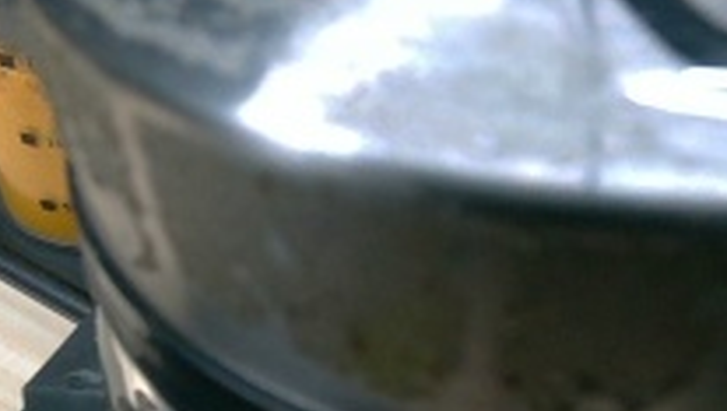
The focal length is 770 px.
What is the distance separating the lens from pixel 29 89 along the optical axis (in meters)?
0.167

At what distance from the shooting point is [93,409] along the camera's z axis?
0.236ft

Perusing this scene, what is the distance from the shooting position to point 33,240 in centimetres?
20.4

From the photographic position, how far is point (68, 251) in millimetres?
203

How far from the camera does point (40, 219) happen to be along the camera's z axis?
0.195 m
